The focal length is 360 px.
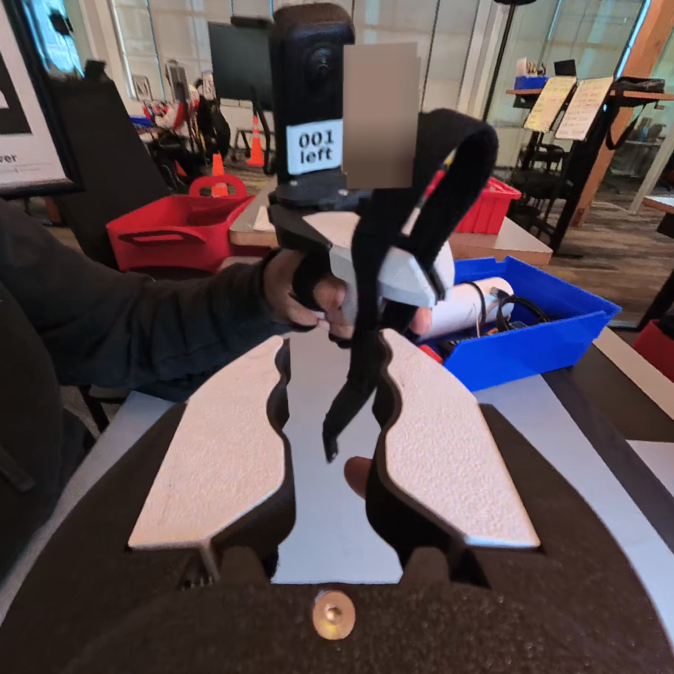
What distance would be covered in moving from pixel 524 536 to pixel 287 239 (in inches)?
6.84

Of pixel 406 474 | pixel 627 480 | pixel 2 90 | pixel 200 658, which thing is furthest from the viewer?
pixel 2 90

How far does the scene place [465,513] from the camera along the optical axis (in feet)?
0.21

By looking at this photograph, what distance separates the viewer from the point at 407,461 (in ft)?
0.25

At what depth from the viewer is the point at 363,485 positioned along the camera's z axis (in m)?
0.16

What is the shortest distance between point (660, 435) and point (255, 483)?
0.56 meters

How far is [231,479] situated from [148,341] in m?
0.38

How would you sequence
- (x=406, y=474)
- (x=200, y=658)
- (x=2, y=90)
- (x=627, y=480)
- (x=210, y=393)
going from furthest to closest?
(x=2, y=90)
(x=627, y=480)
(x=210, y=393)
(x=406, y=474)
(x=200, y=658)

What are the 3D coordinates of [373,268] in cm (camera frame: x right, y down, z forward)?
(1.5, -2.8, 15.3)

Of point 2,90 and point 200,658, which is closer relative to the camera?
point 200,658

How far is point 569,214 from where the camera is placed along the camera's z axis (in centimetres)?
310.3

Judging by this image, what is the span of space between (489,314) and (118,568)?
1.984ft

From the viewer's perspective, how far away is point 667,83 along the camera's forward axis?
4.68m

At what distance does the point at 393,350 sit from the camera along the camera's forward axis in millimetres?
116

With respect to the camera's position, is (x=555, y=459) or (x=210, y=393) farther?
(x=555, y=459)

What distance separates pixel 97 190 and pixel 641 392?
1202mm

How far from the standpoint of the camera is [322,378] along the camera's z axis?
48.9 centimetres

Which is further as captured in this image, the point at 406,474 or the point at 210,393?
the point at 210,393

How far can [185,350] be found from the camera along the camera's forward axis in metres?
0.40

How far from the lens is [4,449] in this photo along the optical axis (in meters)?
0.29

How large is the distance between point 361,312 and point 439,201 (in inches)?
2.17

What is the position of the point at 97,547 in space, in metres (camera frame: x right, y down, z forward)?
(-0.041, 0.036, 0.059)

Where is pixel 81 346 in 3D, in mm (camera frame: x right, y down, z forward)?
(-275, 10, 387)
